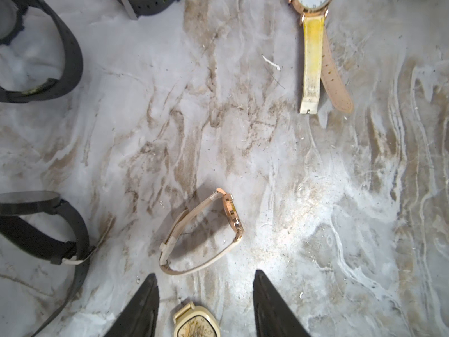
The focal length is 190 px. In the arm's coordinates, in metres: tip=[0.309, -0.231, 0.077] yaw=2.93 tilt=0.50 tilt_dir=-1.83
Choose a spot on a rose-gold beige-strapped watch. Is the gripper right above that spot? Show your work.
Rose-gold beige-strapped watch: at (232, 215)
Going straight down, the gripper lands at: (200, 242)
Offset right in the picture ~ 0.022 m
Offset up in the picture ~ 0.025 m
Picture right, in the arm's axes = (cos(yaw), sin(yaw)) = (cos(2.93), sin(2.93)) = (-0.978, 0.210)
Picture up, in the arm's axes = (-sin(yaw), cos(yaw)) = (-0.210, -0.978)
Move = offset right * picture right + offset up * picture up = 0.022 * (-0.978, 0.210) + 0.025 * (-0.210, -0.978) = (-0.027, -0.020) m
Goal = tip + move = (0.309, -0.231) + (-0.027, -0.020) = (0.282, -0.251) m
Length of the move = sqrt((-0.027)**2 + (-0.020)**2) = 0.034 m
Lined up (within 0.02 m)? 0.034 >= 0.02, so no
